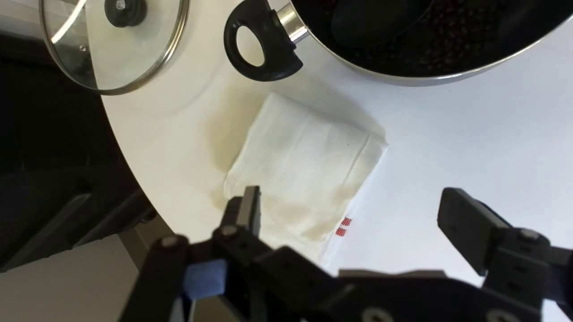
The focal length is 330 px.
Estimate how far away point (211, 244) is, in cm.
11.4
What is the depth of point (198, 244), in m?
0.12
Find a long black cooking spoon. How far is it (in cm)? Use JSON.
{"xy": [369, 23], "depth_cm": 34.5}
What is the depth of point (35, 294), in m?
1.15
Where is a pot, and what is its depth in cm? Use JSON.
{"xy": [470, 34], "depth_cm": 31.3}
